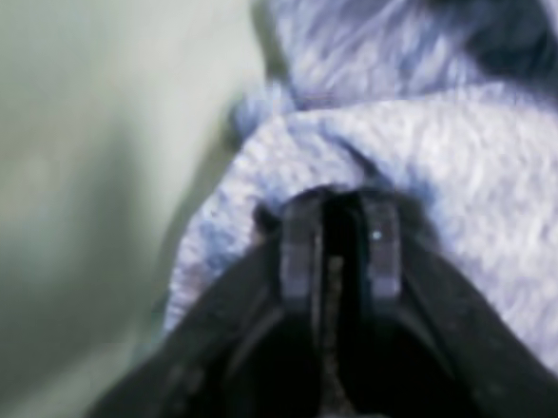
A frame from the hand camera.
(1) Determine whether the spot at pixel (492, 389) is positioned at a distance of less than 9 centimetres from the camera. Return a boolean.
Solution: true
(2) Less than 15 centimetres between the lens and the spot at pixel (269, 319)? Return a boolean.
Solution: true
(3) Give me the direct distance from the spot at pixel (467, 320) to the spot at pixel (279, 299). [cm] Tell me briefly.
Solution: Looks like 3.1 centimetres.
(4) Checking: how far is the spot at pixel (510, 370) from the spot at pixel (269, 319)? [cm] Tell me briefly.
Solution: Just about 3.8 centimetres.
